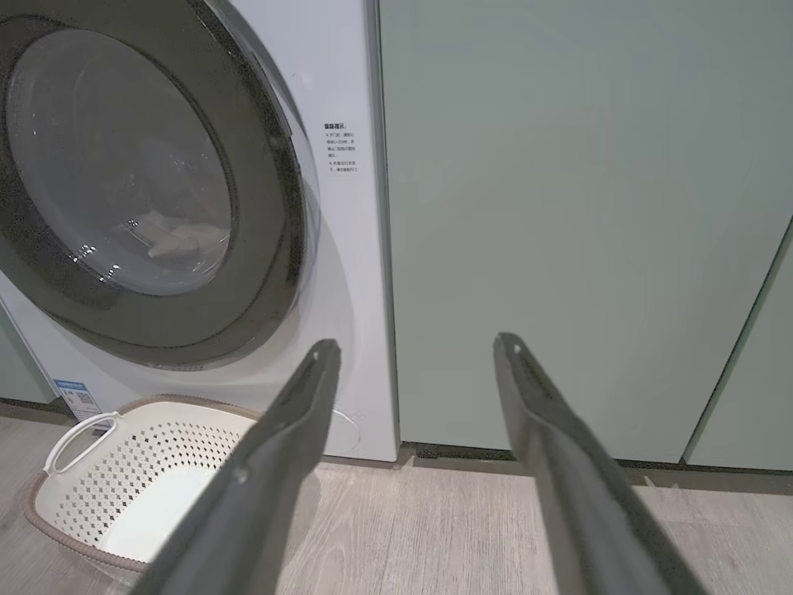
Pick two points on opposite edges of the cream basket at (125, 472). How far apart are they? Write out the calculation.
Actual size ≈ 22.7 cm
Opposite edges: (69, 548), (183, 396)
Size in the image = √((183 − 69)² + (548 − 396)²) = 190 px
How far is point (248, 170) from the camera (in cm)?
38.8
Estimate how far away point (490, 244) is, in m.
0.43
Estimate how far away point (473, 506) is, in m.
0.60
